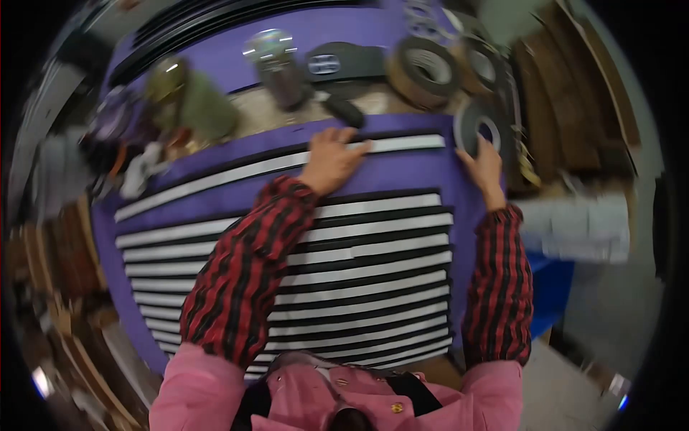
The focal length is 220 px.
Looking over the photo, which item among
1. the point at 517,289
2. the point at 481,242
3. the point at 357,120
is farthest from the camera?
the point at 357,120

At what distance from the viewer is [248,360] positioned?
0.189m

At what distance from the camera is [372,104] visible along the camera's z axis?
0.372m

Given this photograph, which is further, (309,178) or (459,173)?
(459,173)

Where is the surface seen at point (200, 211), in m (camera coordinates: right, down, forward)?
(-0.263, -0.032, 0.383)

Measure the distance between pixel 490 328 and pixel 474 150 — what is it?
0.320 meters

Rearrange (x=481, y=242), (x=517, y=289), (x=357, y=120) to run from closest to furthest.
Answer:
(x=517, y=289)
(x=481, y=242)
(x=357, y=120)

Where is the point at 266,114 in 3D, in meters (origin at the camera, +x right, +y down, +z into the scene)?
(-0.129, -0.219, 0.375)

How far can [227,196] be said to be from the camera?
0.384 m

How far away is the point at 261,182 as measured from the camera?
386 millimetres

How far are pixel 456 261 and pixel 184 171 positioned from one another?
597 millimetres

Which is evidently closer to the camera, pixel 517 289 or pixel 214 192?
pixel 517 289

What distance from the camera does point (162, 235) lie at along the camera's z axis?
1.235ft

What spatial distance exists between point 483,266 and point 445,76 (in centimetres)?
35.4

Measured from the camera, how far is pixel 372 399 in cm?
15.7

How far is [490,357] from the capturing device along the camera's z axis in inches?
7.14

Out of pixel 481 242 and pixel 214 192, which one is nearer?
pixel 481 242

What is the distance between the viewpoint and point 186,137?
37.8 centimetres

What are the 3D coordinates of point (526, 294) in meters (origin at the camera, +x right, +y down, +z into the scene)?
(0.281, 0.097, 0.218)

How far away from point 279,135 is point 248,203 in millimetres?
140

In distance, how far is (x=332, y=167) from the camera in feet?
1.096

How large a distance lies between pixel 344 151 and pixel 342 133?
34 millimetres

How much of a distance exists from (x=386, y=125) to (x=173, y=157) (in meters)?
0.455
